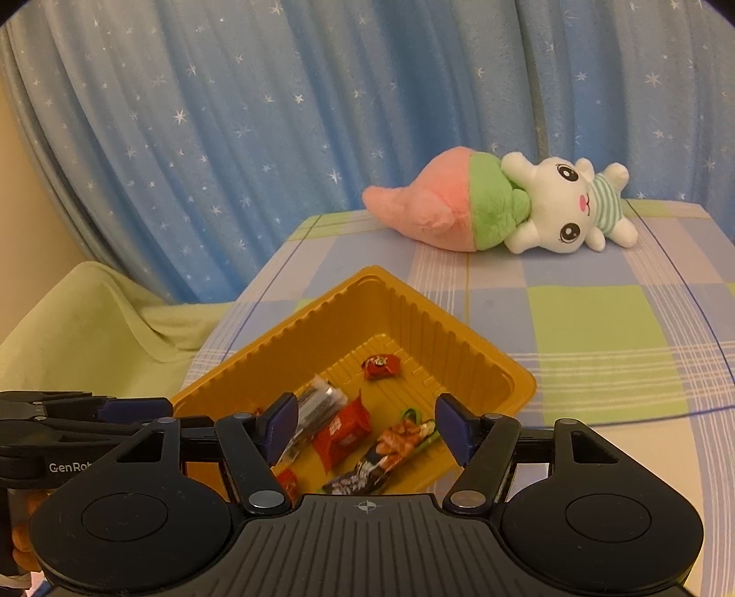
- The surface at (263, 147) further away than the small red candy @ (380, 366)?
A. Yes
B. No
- A.
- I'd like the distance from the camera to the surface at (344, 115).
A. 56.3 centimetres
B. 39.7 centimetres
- A.
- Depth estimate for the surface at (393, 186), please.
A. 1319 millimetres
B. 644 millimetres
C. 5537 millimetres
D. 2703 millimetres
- B.
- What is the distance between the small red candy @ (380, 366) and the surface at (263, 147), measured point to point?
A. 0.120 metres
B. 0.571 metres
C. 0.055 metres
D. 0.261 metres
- B.
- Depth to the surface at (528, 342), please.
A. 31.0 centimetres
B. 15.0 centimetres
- A.
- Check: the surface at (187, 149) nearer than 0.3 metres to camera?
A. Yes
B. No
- B.
